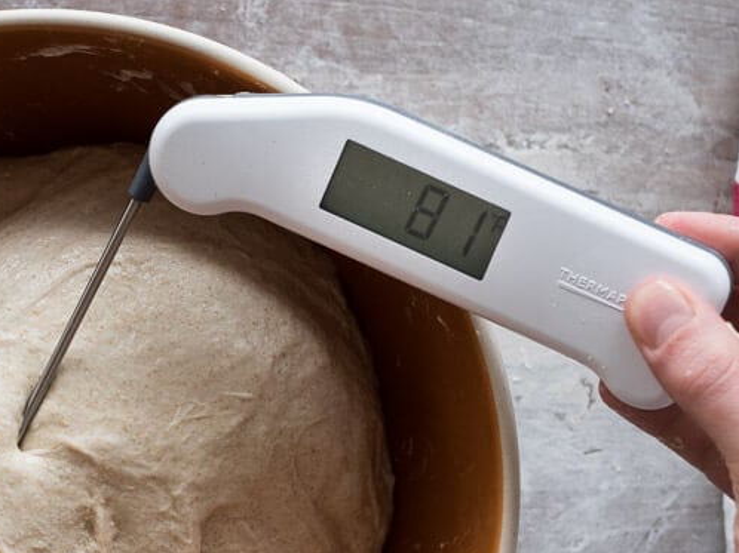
1. Can you measure the bread dough @ (55, 535) to the metal probe inserted in dough @ (85, 300)? Give it in cm.
6.7 centimetres
2. Find the depth of the thermometer probe @ (414, 221). Give it in cm.
53.4 centimetres
3. Check which of point (607, 543) and the bread dough @ (55, 535) is farther from the camera.
point (607, 543)
4. How far does the camera sit from the metal probe inserted in dough @ (85, 300)? Give it in cm.
57.5 centimetres
5. If you measured straight from point (321, 6) to the thermometer probe @ (414, 221) with a ruler, what would you get? Give it in cm.
15.9 centimetres
6. Who is nearer to the camera, point (321, 6) or point (609, 283)?
point (609, 283)
7. Compute the depth of point (393, 191) in camera coordinates. Give it in cm.
53.3 centimetres
